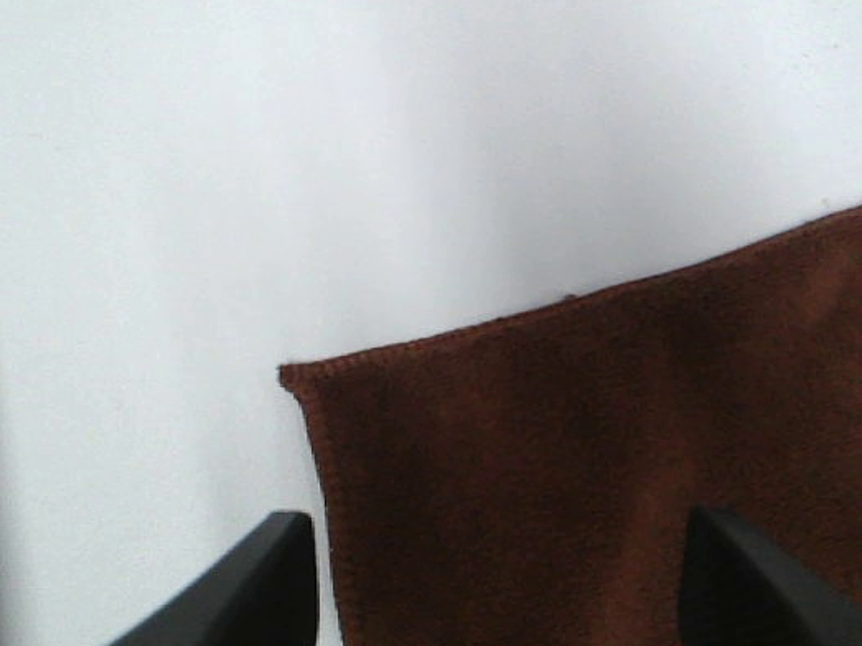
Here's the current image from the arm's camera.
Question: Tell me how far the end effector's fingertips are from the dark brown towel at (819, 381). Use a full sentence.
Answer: The gap between the jaw tips and the dark brown towel is about 11.1cm.

